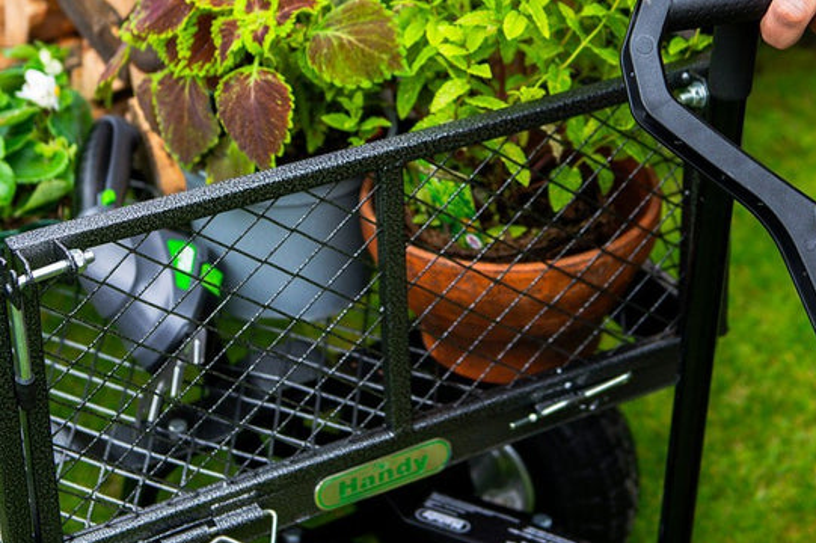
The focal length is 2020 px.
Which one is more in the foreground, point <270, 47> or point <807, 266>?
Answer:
It looks like point <807, 266> is nearer.
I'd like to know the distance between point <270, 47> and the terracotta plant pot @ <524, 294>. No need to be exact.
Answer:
roughly 0.3 meters
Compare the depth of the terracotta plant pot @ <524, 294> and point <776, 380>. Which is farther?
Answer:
point <776, 380>
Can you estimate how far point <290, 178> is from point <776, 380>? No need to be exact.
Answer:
That's roughly 1.0 meters.
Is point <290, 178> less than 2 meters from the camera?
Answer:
Yes.
